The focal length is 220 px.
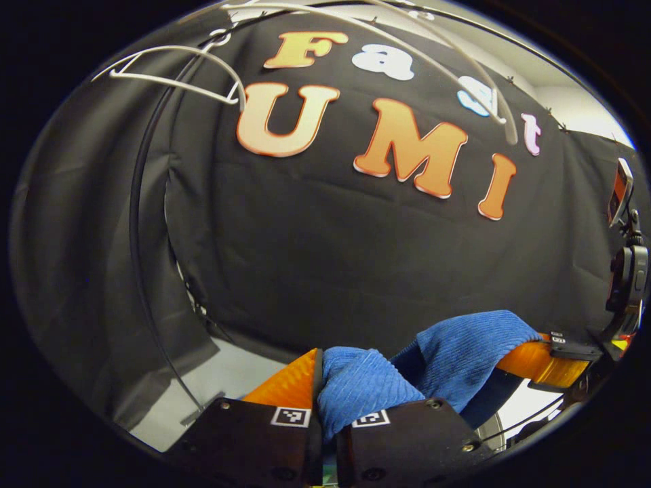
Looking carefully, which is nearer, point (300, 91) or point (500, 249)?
point (300, 91)

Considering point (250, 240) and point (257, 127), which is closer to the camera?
point (257, 127)

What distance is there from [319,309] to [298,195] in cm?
47.3

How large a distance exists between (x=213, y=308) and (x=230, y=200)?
54.0 cm

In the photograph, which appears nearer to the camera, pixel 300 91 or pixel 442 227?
pixel 300 91

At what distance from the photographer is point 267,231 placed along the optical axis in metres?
0.700

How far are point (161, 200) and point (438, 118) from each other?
102.3 cm

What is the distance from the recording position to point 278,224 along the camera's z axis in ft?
2.262

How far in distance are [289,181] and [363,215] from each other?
0.858ft

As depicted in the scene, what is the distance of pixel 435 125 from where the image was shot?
22.10 inches

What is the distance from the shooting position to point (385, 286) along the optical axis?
0.749 metres

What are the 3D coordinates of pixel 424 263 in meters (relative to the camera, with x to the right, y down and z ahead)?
(0.357, 0.081, 0.720)

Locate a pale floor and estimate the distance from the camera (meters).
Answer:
(216,379), 0.648 meters

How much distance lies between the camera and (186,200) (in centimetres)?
66.7

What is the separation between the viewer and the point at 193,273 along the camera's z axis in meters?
0.753

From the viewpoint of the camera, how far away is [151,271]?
1.910 feet

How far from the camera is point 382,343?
859mm

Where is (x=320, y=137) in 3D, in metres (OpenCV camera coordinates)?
(-0.018, -0.373, 0.594)

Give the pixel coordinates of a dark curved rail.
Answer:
(135,224)
